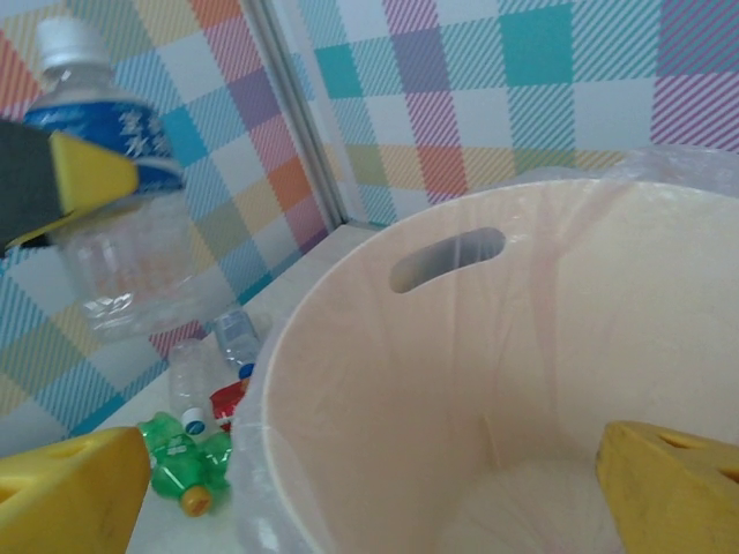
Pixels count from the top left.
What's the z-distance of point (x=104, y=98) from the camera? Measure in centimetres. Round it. 22
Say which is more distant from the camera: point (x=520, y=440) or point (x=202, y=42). point (x=202, y=42)
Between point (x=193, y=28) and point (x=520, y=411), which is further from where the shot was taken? point (x=193, y=28)
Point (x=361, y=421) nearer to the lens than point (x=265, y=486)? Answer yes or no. No.
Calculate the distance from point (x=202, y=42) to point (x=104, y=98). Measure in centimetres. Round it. 62
